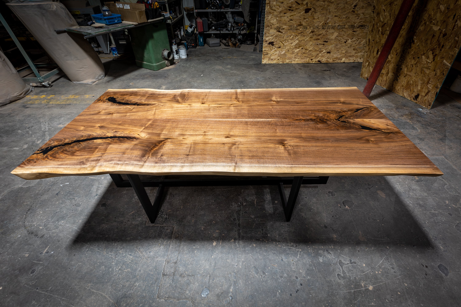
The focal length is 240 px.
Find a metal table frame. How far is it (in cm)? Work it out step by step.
Position in the image: (212, 181)
Edge pixels: (118, 187), (325, 183)
Size in the image = √((325 - 118)² + (187 - 183)²) = 207 px
Real size ≈ 153.9 cm
Distance = focal length · real size / size in the image = 240 · 153.9 / 207 = 178.4 cm
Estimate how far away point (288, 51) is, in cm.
407.2
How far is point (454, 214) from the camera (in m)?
1.645
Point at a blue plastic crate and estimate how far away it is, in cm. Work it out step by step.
Position in the image: (107, 19)
Edge pixels: (92, 17), (121, 19)
Size in the image = √((121 - 92)² + (19 - 17)²) = 29 px
Real size ≈ 37.1 cm
Distance = focal length · real size / size in the image = 240 · 37.1 / 29 = 307.0 cm
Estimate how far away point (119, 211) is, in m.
1.742
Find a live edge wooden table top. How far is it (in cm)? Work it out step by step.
Position in the image: (231, 136)
Edge pixels: (14, 171), (415, 145)
Size in the image = √((415 - 14)² + (171 - 145)²) = 402 px
Real size ≈ 220.0 cm
Distance = focal length · real size / size in the image = 240 · 220.0 / 402 = 131.3 cm
